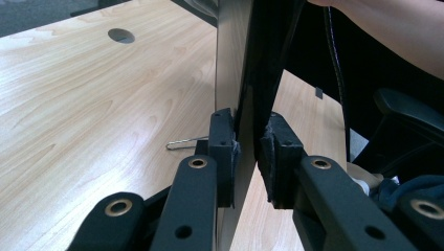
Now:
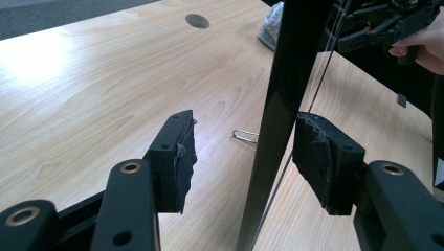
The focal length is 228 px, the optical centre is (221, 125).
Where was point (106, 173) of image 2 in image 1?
[26, 212]
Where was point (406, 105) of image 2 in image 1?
[323, 96]
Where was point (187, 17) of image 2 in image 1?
[110, 32]
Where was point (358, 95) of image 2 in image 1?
[283, 93]
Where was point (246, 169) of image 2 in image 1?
hidden
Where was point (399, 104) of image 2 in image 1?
[317, 96]
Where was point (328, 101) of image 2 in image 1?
hidden
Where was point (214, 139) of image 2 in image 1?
[147, 155]
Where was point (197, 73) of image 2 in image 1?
[125, 90]
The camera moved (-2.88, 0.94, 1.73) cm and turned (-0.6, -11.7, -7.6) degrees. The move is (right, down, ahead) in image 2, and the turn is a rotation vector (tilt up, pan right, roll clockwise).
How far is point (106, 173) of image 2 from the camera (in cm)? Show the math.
In image 1: (26, 212)
Lens distortion: small
With the camera's turn undone = (26, 212) rotated by (0.6, 11.7, 7.6) degrees = (88, 178)
Shift in x = 88 − 106 = -18 px
Pixels from centre = 88 − 221 = -133 px
Depth = (focal length × move right − pixels from centre × move ahead) ÷ shift = (228 × (-2.88) − (-133) × 1.73) ÷ (-18) = (-656.64 − (-230.09)) ÷ (-18) = -426.55 ÷ (-18) = 23.7 cm
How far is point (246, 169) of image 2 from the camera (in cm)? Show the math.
In image 1: hidden, so can't triangulate
Depth by eye ≈ 28.7 cm
